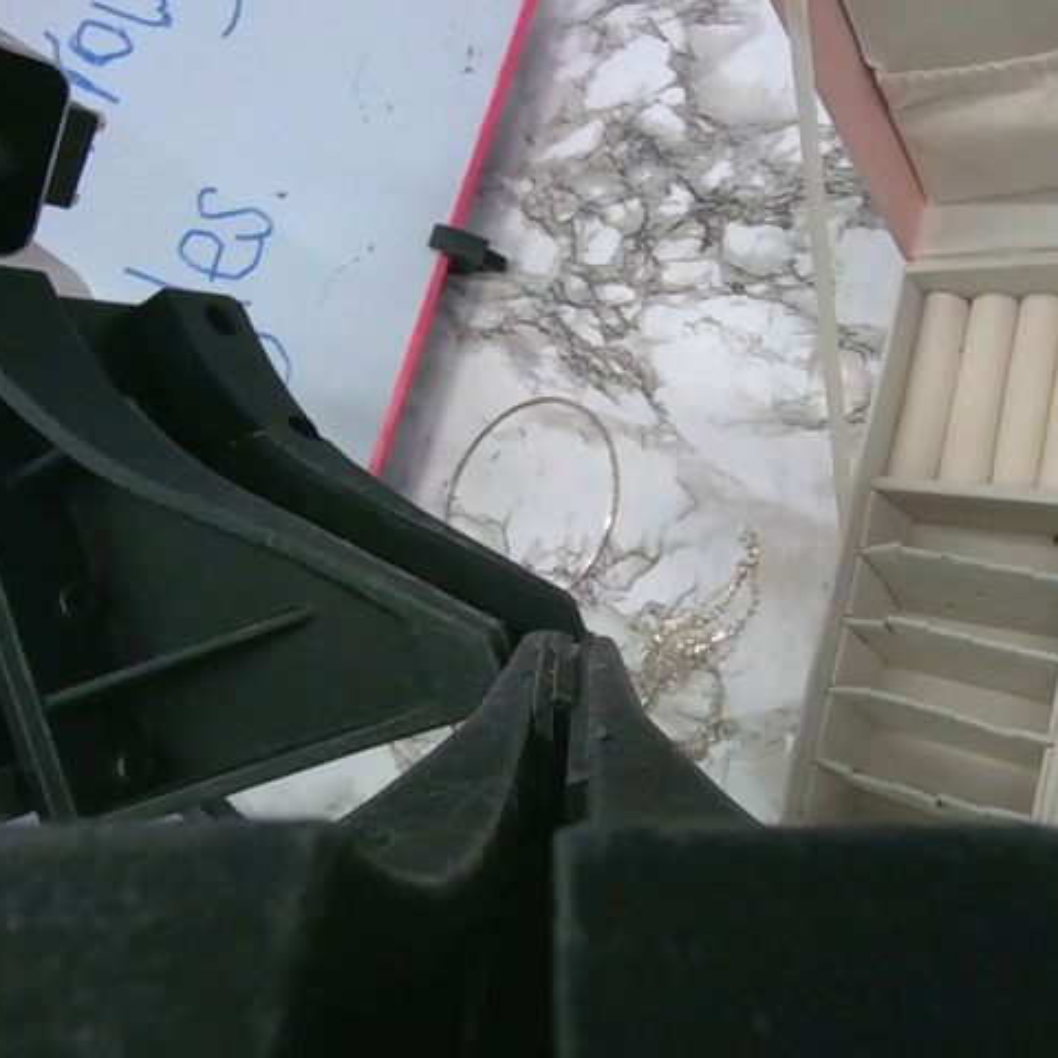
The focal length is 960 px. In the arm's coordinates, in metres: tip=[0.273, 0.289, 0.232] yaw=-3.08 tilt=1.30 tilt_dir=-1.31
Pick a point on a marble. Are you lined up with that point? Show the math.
Marble: at (642, 318)
Spot straight below the gripper: (940, 761)
Gap right in the image ≈ -0.126 m
Gap up in the image ≈ 0.218 m
Image right, in the arm's axes = (cos(yaw), sin(yaw)) = (cos(-3.08), sin(-3.08)) = (-0.998, -0.062)
Image up, in the arm's axes = (-sin(yaw), cos(yaw)) = (0.062, -0.998)
Move = gap right · image right + gap up · image up = -0.126 · (-0.998, -0.062) + 0.218 · (0.062, -0.998) = (0.139, -0.210) m
New position = tip + move = (0.273, 0.289) + (0.139, -0.210) = (0.412, 0.079) m
Length of the move = √(0.139² + (-0.210)²) = 0.252 m
Lined up (within 0.02 m)? 0.252 ≥ 0.02, so no
